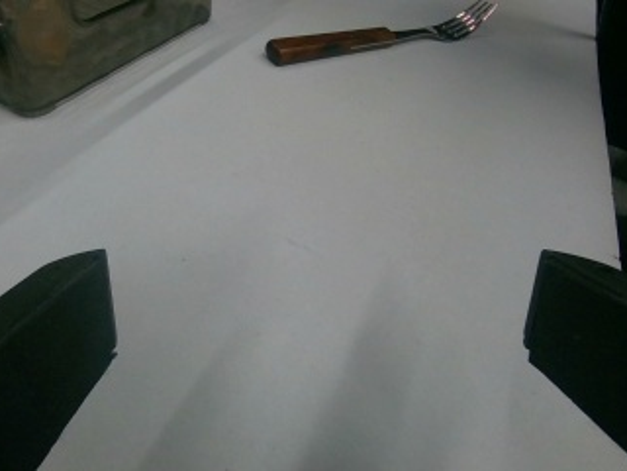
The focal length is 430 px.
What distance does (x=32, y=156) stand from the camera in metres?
0.171

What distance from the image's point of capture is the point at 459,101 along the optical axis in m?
0.273

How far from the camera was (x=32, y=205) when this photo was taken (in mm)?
155

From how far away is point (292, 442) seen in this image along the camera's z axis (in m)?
0.124

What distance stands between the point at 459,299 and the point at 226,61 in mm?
184

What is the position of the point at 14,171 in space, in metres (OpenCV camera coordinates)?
(-0.122, -0.026, 0.164)

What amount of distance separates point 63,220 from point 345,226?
0.112m

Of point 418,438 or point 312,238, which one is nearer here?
point 418,438

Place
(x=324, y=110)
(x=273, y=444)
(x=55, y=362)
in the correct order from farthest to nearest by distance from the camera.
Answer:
(x=324, y=110) → (x=273, y=444) → (x=55, y=362)

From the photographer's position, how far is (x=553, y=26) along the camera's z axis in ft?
1.303

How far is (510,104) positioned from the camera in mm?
283

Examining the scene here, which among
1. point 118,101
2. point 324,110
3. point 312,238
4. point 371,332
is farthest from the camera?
point 324,110

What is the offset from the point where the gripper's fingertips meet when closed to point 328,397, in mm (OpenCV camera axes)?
(4, 43, 21)

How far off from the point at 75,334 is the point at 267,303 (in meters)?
0.089

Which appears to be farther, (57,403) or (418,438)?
(418,438)

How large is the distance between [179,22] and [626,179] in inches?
57.47

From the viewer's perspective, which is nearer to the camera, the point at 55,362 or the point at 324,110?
the point at 55,362

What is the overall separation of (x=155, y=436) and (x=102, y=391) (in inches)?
0.82

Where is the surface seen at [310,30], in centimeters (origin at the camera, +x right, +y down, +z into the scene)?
(-0.3, -14.3, 29.8)

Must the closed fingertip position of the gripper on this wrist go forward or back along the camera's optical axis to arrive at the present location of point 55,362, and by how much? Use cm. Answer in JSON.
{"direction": "back", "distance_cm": 5.3}

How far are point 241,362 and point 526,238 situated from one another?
0.471 ft

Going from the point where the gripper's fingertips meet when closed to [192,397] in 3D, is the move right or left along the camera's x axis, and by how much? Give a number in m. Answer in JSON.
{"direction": "left", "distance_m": 0.037}

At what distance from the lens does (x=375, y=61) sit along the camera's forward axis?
284mm

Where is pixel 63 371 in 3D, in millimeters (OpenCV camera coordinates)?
(-39, 21, 63)

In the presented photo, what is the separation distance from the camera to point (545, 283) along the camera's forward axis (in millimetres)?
85

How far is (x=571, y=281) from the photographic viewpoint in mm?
80

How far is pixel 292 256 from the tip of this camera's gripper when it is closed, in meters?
0.054
